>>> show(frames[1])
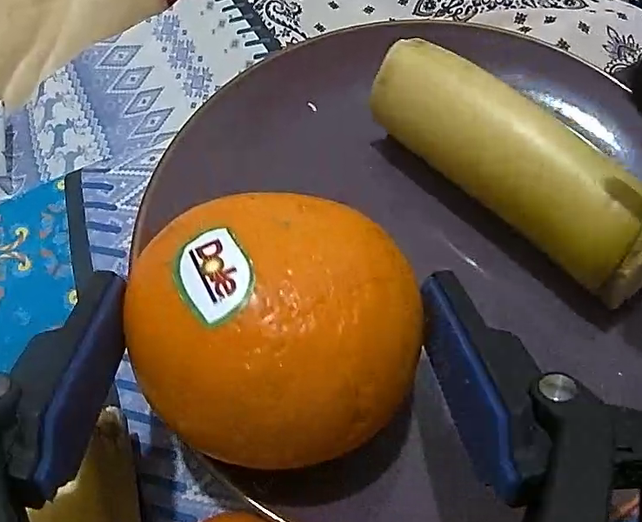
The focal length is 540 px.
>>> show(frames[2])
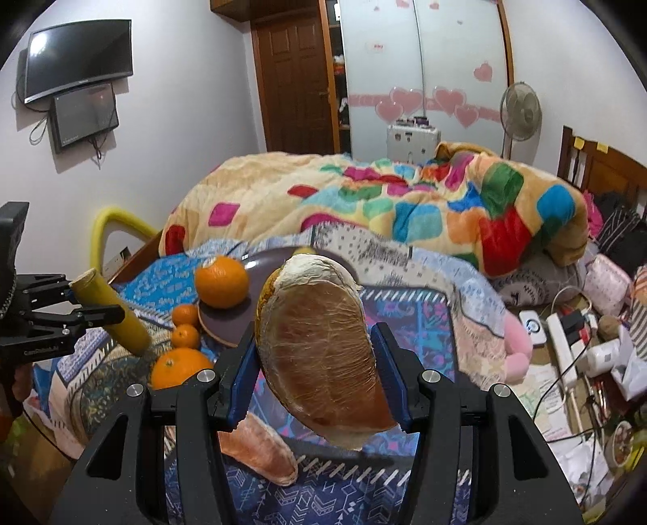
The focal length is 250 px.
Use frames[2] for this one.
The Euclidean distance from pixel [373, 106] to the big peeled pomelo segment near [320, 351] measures 2.074 metres.
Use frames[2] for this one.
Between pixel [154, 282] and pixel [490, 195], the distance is 0.791 metres.
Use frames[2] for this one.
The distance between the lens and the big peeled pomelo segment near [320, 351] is 0.099 metres.
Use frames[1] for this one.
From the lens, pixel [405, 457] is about 0.134 metres away.
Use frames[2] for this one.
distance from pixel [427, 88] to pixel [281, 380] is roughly 2.138 metres
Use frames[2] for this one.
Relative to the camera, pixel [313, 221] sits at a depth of 0.507 metres.
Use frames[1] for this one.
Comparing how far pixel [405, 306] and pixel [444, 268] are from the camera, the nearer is pixel [405, 306].
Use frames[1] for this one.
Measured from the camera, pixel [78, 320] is 0.095 metres away.
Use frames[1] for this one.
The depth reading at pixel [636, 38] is 0.215 metres.
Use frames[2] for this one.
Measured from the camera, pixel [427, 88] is 1.422 metres away.
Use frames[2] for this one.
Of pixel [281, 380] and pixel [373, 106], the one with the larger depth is pixel [373, 106].
